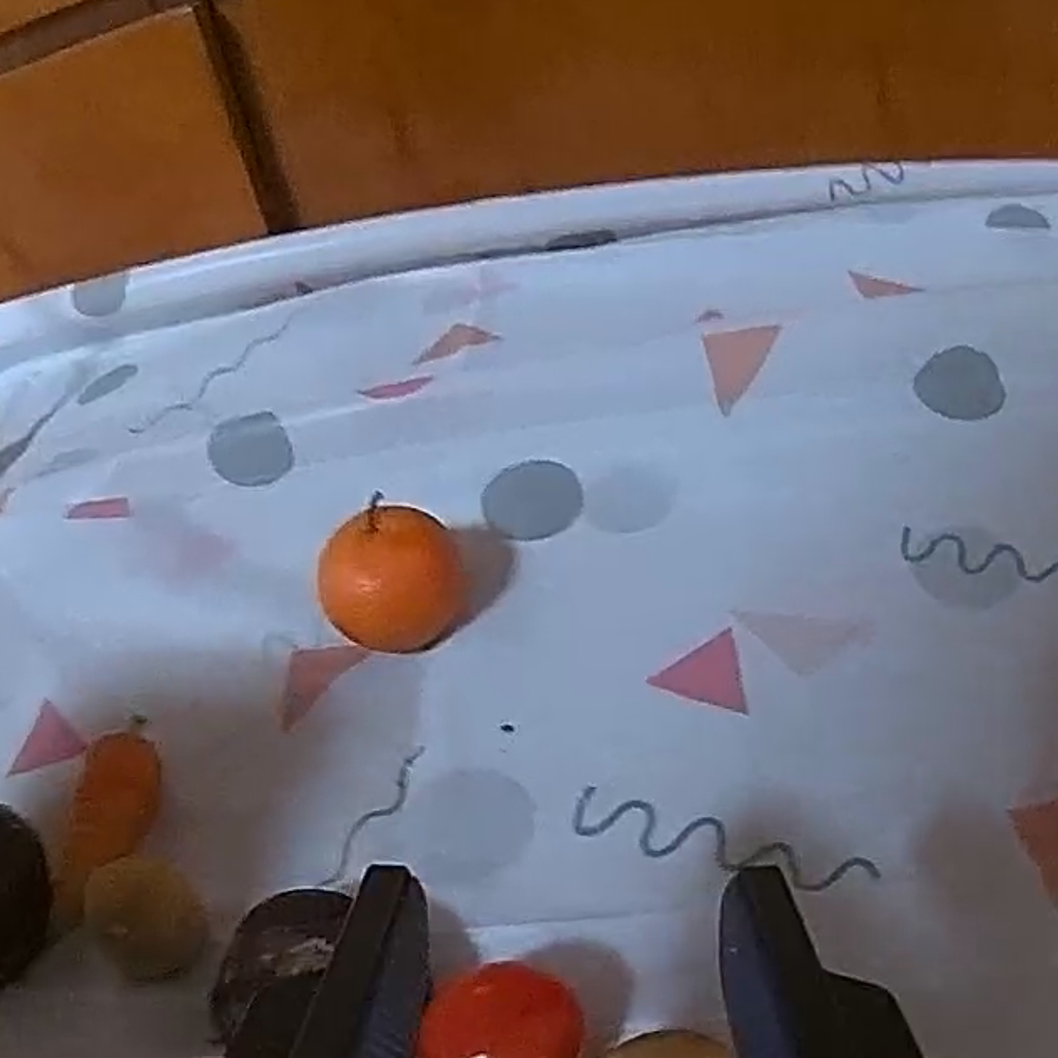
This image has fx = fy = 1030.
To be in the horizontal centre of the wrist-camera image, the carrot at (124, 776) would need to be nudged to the right.
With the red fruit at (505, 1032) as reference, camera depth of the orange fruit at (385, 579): farther.
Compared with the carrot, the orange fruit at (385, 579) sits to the right in the photo.
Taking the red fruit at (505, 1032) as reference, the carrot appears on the left side in the photo.
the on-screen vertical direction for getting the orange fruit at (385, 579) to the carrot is down
